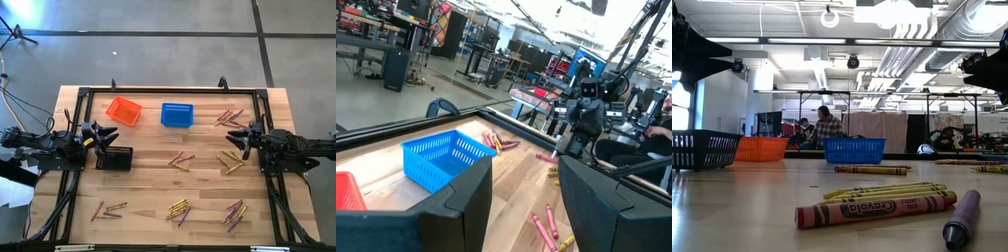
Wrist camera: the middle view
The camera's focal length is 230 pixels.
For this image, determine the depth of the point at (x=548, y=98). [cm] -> roughly 196.5 cm
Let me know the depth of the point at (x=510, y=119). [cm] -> roughly 86.8 cm
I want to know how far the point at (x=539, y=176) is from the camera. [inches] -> roughly 22.1 in
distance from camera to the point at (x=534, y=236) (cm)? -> roughly 35.6 cm
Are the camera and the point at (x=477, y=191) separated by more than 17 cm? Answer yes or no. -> no
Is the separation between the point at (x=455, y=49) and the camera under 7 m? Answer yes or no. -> yes
